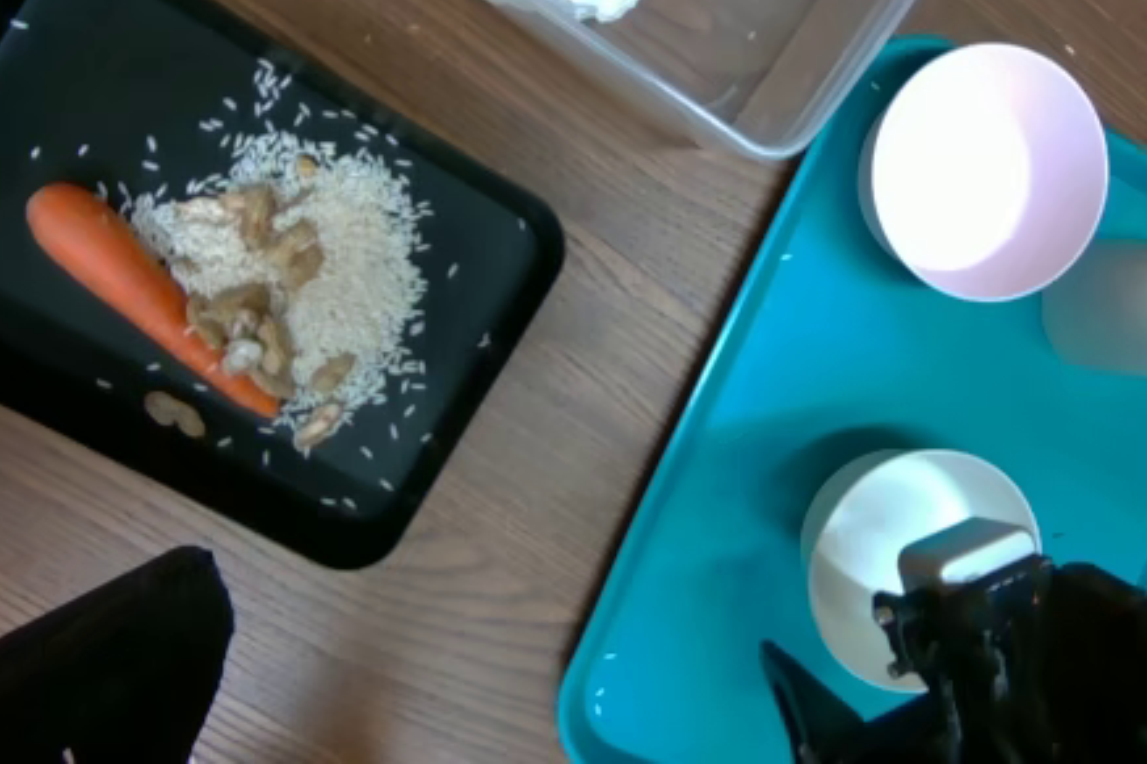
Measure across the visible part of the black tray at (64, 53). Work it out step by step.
Real size ~ 19.7 cm
Edge pixels: (60, 429), (287, 54)
Size in pixels = sqrt((287 - 60)**2 + (429 - 54)**2) = 438 px
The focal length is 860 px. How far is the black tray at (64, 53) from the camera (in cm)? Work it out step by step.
Depth = focal length * real size / size in pixels = 860 * 19.7 / 438 = 38.7 cm
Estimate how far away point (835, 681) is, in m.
0.46
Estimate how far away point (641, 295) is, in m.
0.42
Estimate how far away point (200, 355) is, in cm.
37.4
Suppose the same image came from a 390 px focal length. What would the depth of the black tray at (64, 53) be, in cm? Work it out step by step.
Depth = focal length * real size / size in pixels = 390 * 19.7 / 438 = 17.5 cm
